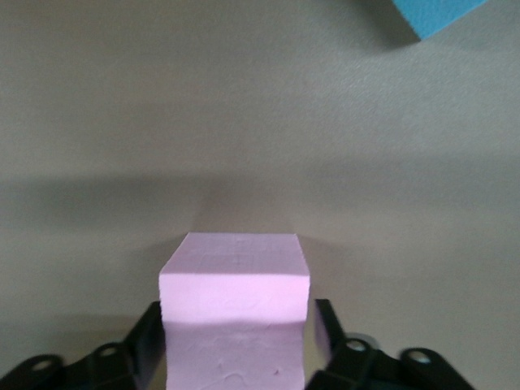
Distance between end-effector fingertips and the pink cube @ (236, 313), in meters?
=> 0.047 m
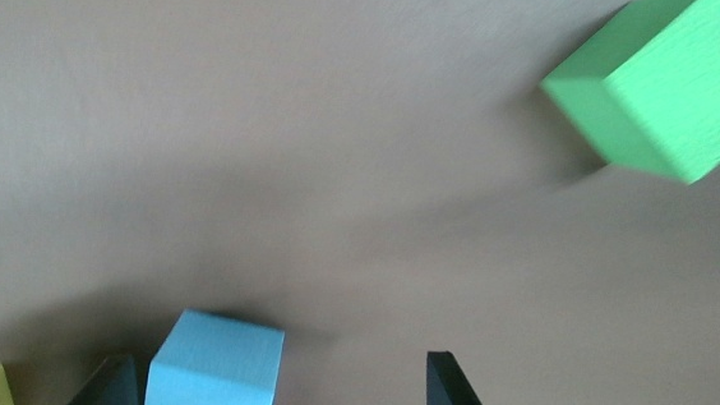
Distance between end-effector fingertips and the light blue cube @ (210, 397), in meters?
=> 0.076 m
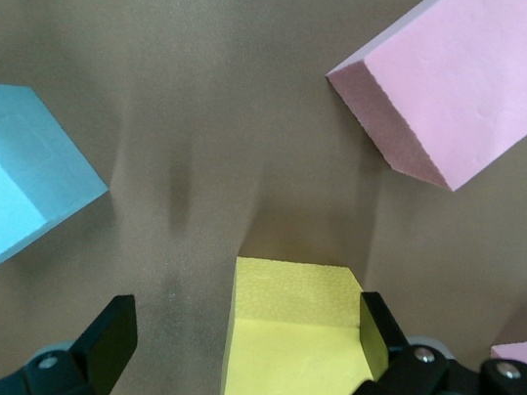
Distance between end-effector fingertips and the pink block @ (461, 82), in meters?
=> 0.121 m
